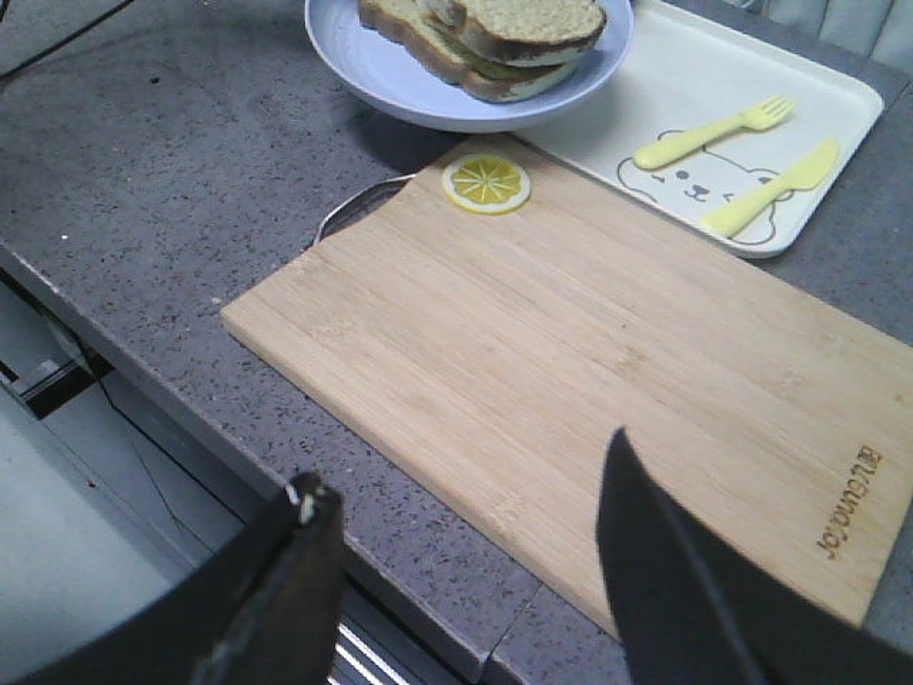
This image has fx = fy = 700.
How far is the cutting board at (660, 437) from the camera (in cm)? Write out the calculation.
Physical size ~ 32.8 cm
Edge pixels: (304, 254), (887, 555)
Size in pixels = sqrt((887 - 304)**2 + (555 - 254)**2) = 656 px
Depth = focal length * physical size / size in pixels = 700 * 32.8 / 656 = 35.0 cm
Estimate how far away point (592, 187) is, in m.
0.466
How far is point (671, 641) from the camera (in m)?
0.082
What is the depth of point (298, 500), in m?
0.100
